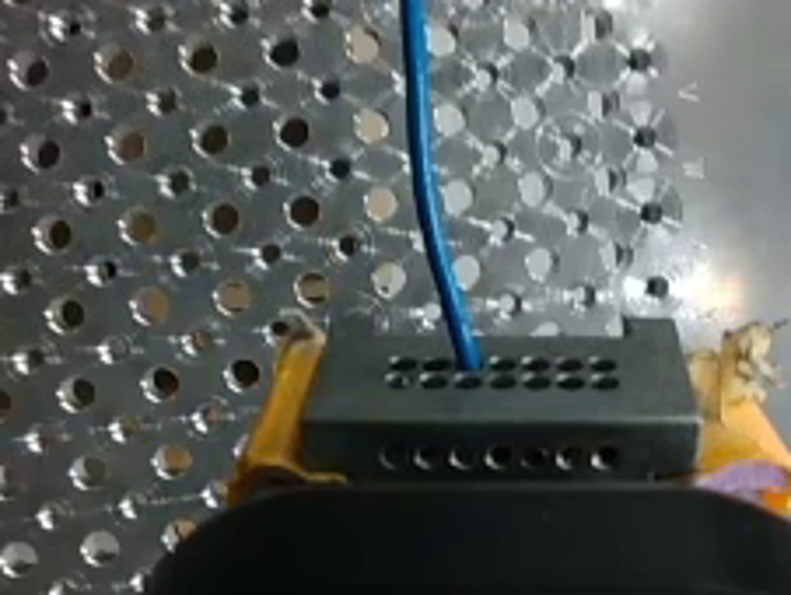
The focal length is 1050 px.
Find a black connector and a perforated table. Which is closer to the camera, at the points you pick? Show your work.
Black connector: at (491, 393), depth ≈ 12.0 cm
Perforated table: at (22, 148), depth ≈ 26.0 cm
Depths: 12.0 < 26.0
Closer to the camera: black connector
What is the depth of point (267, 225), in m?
0.27
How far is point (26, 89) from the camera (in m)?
0.26
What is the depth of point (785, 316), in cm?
28.8
